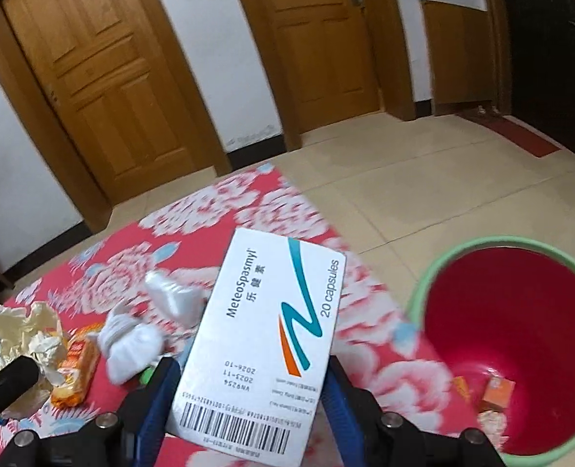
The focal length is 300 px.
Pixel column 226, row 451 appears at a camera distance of 8 cm.
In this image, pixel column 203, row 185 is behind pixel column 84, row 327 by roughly 144 cm.
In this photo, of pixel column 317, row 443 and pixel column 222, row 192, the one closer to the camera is pixel column 317, row 443.
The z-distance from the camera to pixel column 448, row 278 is 29 cm.
